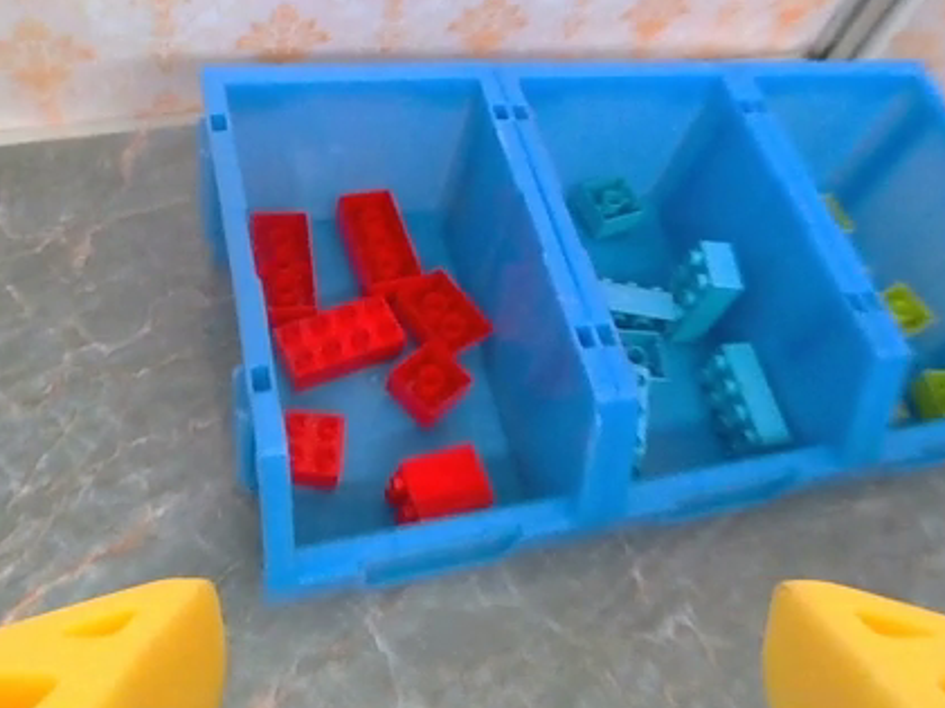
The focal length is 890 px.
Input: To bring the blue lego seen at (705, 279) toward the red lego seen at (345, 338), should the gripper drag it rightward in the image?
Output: No
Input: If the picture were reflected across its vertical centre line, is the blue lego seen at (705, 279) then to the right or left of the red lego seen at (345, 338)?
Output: Left
